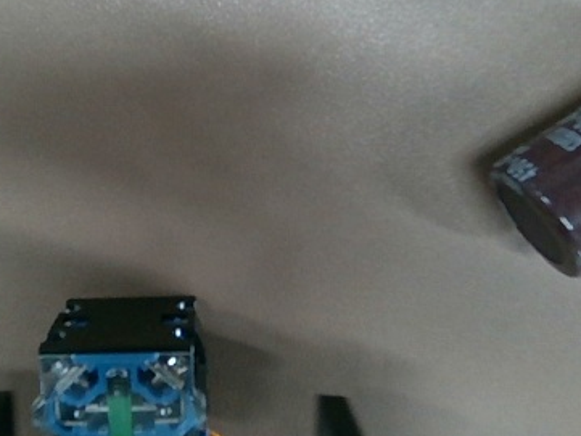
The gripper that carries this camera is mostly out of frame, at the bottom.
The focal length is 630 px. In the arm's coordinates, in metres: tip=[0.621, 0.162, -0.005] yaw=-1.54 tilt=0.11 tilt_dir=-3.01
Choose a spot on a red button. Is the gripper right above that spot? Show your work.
Red button: pixel (123, 422)
Going straight down, the gripper lands at: (170, 418)
Error right in the image ~ -0.008 m
Error up in the image ~ 0.019 m
Image right, in the arm's axes = (cos(yaw), sin(yaw)) = (cos(-1.54), sin(-1.54)) = (0.031, -1.000)
Image up, in the arm's axes = (-sin(yaw), cos(yaw)) = (1.000, 0.031)
Move = error right * image right + error up * image up = -0.008 * (0.031, -1.000) + 0.019 * (1.000, 0.031) = (0.019, 0.009) m
Target = tip + move = (0.621, 0.162) + (0.019, 0.009) = (0.640, 0.171) m
Distance to move = sqrt(0.019**2 + 0.009**2) = 0.021 m
Lined up (within 0.02 m)? 0.021 >= 0.02, so no
